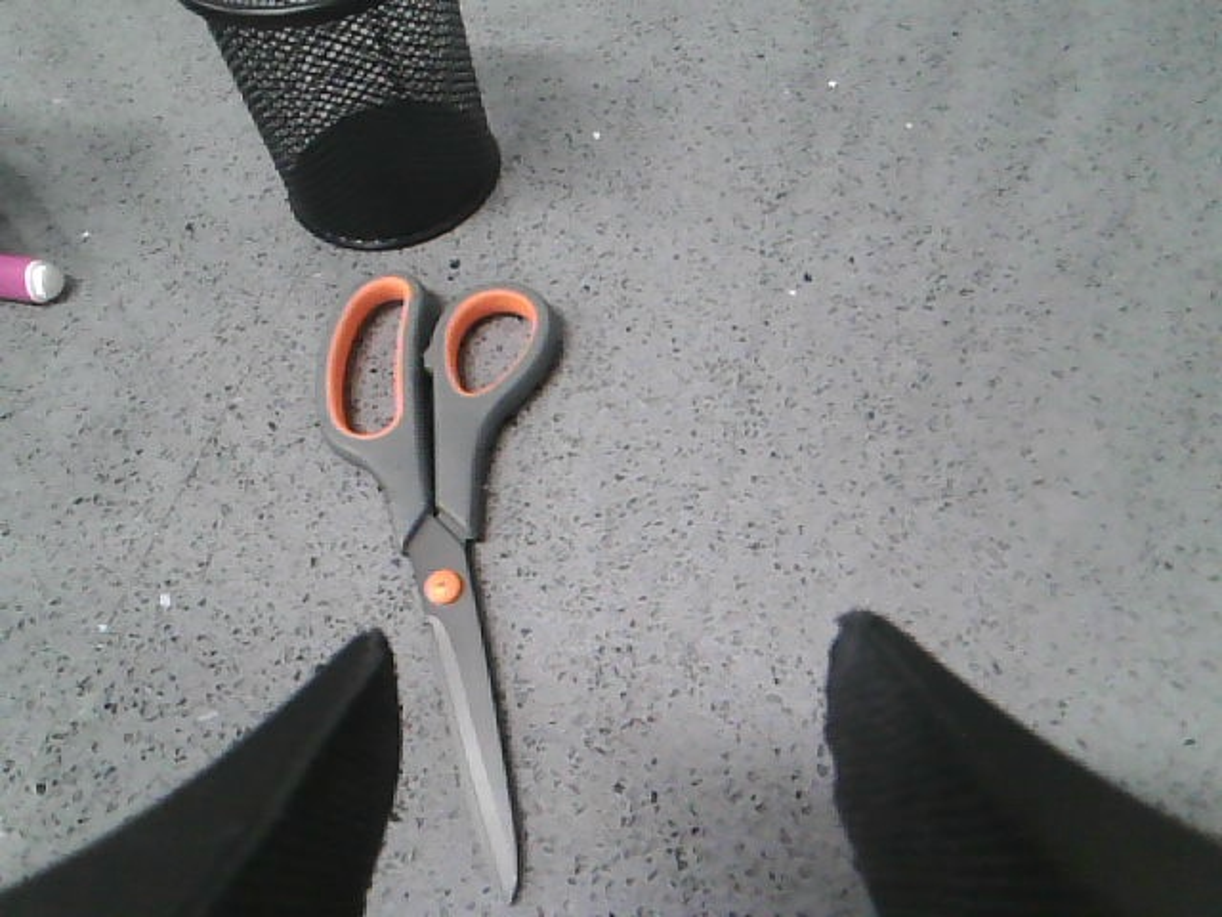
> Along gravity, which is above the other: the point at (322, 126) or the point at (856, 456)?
point at (322, 126)
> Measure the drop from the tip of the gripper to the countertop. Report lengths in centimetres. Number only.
12.5
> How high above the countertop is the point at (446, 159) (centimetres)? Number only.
2.3
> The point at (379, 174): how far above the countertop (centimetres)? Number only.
2.9
